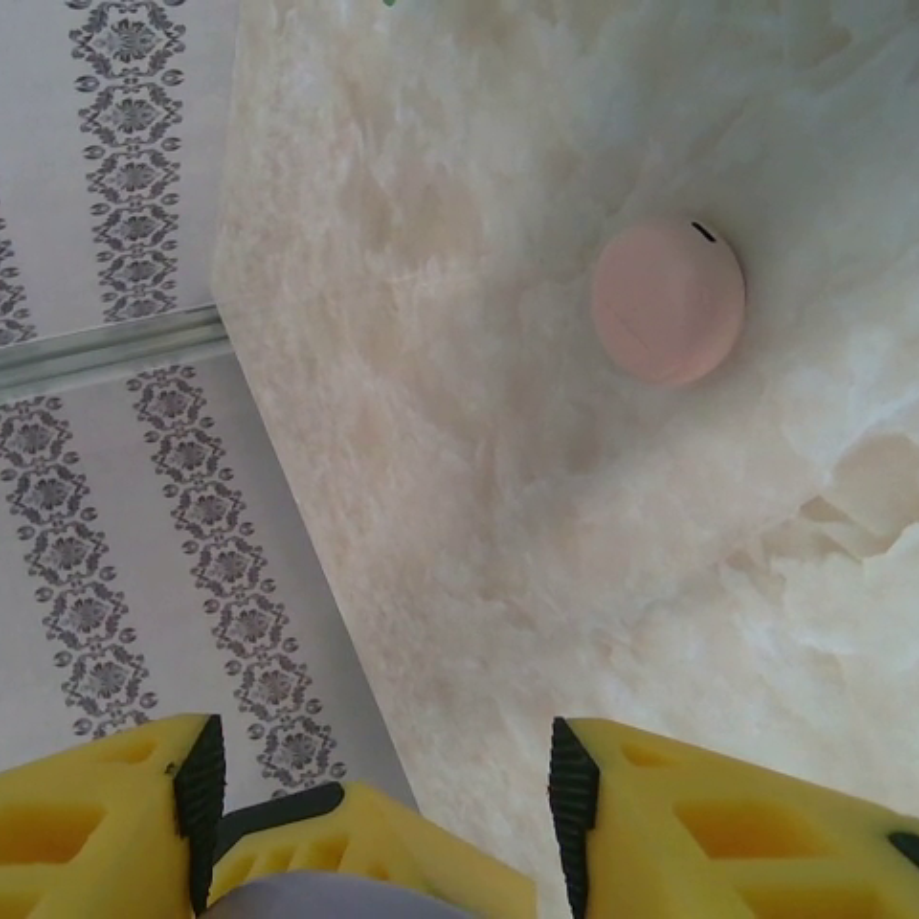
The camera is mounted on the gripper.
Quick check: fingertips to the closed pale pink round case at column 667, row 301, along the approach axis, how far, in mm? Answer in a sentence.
For the fingertips to be even with the closed pale pink round case at column 667, row 301, the arm must advance 140 mm.

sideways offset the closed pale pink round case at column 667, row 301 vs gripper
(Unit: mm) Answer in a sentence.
For the fingers to line up with the closed pale pink round case at column 667, row 301, the hand should shift 77 mm to the right.

